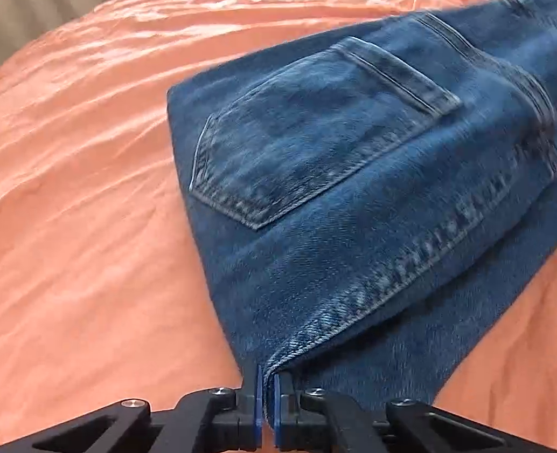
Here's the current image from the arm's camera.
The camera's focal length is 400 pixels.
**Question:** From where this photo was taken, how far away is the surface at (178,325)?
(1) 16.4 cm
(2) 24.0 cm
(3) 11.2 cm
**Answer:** 2

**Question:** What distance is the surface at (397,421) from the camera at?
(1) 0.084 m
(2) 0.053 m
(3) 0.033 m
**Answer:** 1

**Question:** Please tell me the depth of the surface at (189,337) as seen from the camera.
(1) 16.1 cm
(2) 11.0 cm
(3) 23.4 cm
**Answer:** 3

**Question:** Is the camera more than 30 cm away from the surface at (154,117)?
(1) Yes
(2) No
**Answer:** 1

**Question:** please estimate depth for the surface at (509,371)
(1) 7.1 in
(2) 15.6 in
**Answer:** 1

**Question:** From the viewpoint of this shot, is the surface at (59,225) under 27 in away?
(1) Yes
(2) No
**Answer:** 1

